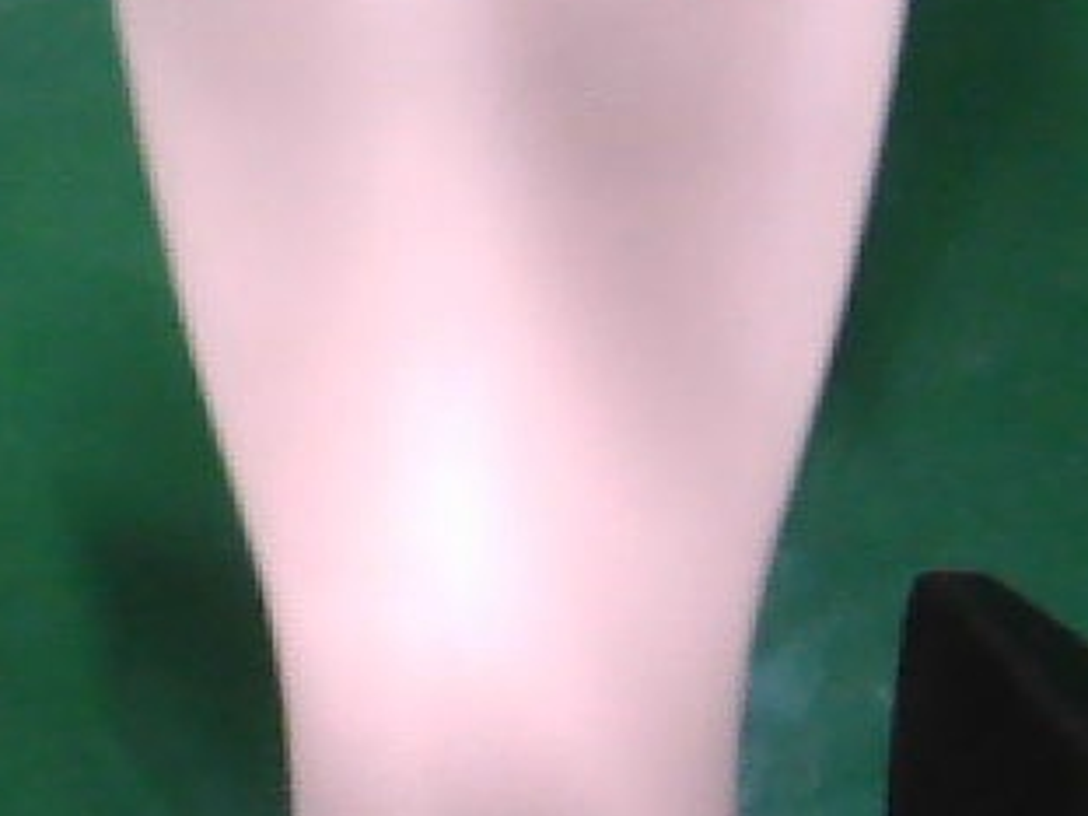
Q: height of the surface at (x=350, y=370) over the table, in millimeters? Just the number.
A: 60
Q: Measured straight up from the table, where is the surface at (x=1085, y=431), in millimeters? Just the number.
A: 0
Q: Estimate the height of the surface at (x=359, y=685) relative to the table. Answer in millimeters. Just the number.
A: 61
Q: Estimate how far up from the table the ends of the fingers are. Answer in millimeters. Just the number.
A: 33
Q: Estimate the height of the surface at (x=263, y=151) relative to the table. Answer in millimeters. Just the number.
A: 57
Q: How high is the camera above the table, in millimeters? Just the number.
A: 134
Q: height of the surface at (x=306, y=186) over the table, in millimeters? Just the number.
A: 58
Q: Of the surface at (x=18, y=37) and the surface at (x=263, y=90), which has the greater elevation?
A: surface at (x=263, y=90)
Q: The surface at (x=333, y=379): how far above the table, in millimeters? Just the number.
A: 59
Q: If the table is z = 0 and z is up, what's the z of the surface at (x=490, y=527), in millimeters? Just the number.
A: 62
